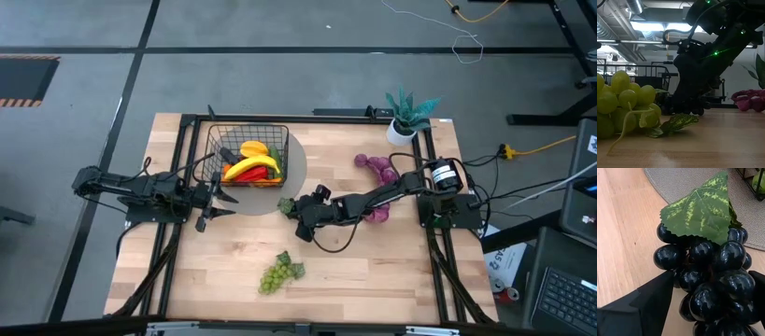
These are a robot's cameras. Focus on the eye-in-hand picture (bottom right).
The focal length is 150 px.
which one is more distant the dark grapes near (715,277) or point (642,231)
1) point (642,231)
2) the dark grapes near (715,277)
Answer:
1) point (642,231)
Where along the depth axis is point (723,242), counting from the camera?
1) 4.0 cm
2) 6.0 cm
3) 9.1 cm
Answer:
3) 9.1 cm
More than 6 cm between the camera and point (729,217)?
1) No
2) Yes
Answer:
2) Yes
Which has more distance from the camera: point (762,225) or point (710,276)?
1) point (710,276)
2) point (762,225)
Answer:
2) point (762,225)
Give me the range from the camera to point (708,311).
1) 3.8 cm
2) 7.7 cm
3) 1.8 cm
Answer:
2) 7.7 cm
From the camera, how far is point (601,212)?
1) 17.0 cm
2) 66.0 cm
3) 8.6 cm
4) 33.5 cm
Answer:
1) 17.0 cm
